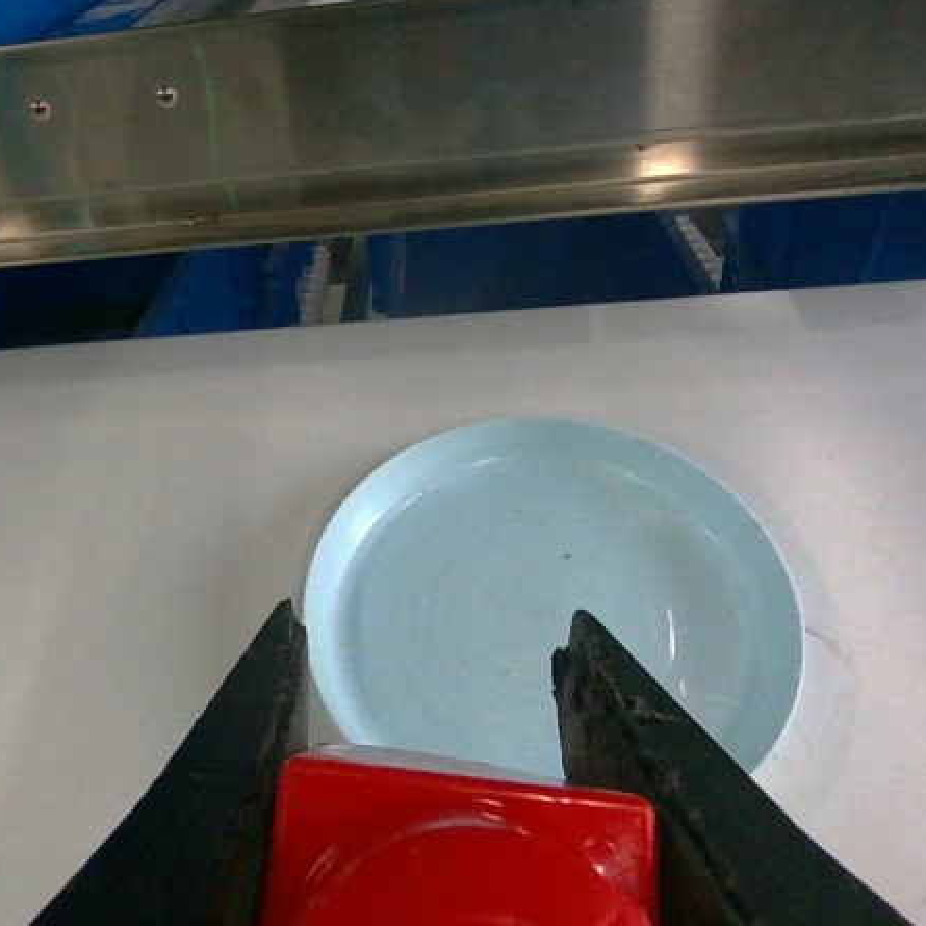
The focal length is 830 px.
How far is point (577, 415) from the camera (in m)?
0.406
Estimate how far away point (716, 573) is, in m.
0.331
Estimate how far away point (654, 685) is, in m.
0.084
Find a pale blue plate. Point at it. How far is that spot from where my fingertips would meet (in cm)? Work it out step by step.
Where the fingertips would meet: pixel (428, 631), depth ≈ 10.1 cm
Pale blue plate: pixel (456, 562), depth ≈ 35.1 cm
Forward = object depth - fingertip depth = 35.1 - 10.1 = 25.0 cm
Right of the fingertips ≈ 3.4 cm
Down from the fingertips ≈ 2.8 cm
Distance = √(forward² + right² + down²) = √(25.0² + 3.4² + 2.8²) = 25.4 cm
